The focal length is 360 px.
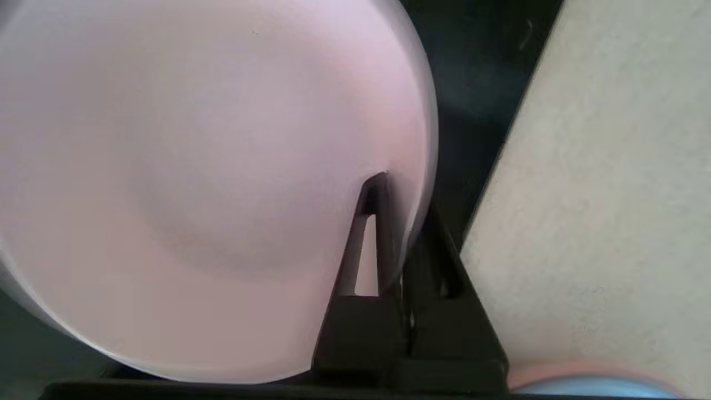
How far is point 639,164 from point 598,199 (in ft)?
0.09

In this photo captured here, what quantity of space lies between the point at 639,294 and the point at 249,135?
0.669 feet

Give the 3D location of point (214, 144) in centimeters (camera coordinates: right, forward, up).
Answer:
(-6.0, 15.0, 2.5)

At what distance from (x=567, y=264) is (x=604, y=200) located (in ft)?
0.12

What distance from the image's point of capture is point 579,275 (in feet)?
0.57

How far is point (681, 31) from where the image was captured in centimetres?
16.6

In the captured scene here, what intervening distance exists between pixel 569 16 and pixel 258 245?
0.17 metres

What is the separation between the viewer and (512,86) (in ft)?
0.51

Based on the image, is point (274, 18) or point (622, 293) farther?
point (622, 293)

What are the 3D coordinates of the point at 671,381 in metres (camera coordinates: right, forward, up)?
(0.166, 0.190, -0.094)

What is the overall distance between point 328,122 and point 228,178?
49 mm

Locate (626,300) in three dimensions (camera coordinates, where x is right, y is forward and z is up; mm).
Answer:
(135, 180, -49)

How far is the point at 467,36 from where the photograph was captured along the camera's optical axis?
5.81 inches

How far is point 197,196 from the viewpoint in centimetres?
15.5

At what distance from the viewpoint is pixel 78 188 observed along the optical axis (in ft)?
0.48

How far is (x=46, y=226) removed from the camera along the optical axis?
0.469 ft

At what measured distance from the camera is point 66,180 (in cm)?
14.6

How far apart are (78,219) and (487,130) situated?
0.18 m

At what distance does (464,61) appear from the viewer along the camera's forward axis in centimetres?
14.9
